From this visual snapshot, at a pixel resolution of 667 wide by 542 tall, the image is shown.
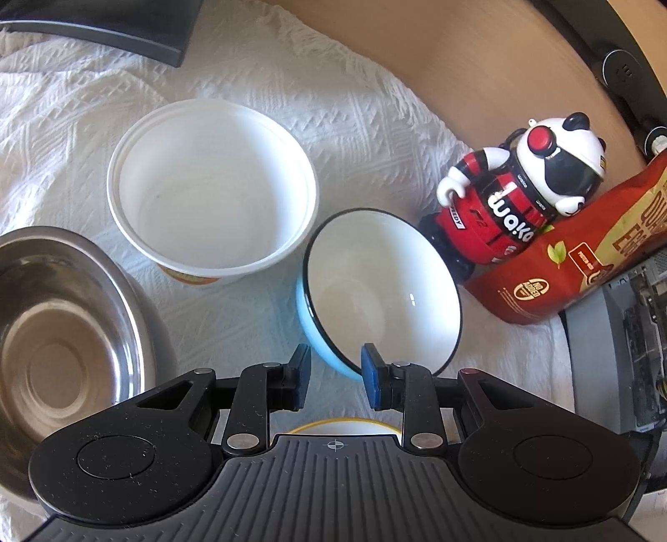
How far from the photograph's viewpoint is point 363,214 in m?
0.237

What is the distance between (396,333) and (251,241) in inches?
5.85

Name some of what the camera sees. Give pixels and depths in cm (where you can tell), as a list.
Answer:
- empty steel bowl (54, 333)
- tilted blue bowl (384, 287): 27.5 cm
- empty white tub (212, 195): 24.9 cm

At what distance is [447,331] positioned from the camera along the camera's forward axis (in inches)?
9.64

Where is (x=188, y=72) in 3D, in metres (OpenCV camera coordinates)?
(-0.138, -0.193, 0.227)

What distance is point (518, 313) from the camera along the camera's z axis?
0.359 metres

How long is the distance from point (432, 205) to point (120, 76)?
1.230 feet

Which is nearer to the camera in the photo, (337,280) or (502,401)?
(502,401)

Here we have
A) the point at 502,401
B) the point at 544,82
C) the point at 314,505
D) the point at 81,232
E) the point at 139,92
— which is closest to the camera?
the point at 314,505

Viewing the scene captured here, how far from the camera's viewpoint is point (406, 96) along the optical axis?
305mm

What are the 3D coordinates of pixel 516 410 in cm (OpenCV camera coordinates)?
(4.7, 3.5, 6.5)

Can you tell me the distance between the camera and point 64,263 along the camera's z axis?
138mm

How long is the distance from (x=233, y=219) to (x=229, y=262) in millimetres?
40

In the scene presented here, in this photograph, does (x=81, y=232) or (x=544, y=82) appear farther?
(x=544, y=82)

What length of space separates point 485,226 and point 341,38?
0.258m

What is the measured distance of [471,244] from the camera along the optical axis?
11.93 inches

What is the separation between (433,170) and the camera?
359 mm

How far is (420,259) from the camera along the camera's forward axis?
0.264m
